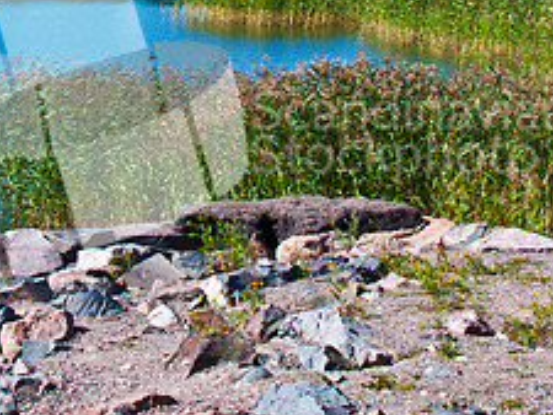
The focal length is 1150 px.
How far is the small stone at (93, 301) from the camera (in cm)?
620.7
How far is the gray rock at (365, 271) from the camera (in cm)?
645.7
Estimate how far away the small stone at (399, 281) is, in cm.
621.1
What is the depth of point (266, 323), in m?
5.551
